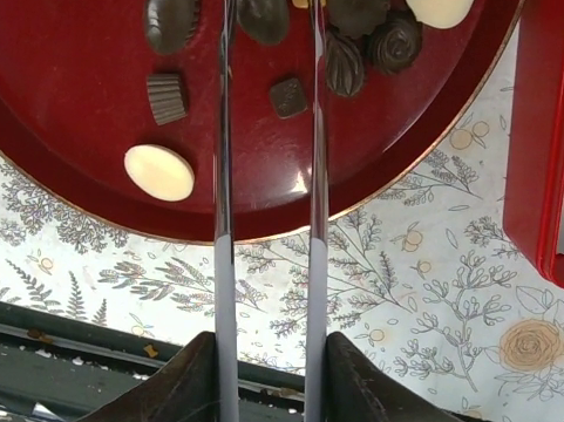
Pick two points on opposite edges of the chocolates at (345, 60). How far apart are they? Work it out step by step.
Actual size ≈ 2.7 cm
Edges: (345, 38), (345, 96)
Apparent size = 96 − 38 = 58 px
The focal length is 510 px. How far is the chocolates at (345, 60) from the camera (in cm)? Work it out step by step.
Distance = focal length × actual size / apparent size = 510 × 2.7 / 58 = 23.7 cm
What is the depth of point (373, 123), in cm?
26.9
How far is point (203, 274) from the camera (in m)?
0.323
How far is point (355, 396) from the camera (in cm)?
9.3
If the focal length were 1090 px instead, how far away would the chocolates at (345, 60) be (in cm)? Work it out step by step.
Distance = focal length × actual size / apparent size = 1090 × 2.7 / 58 = 50.7 cm
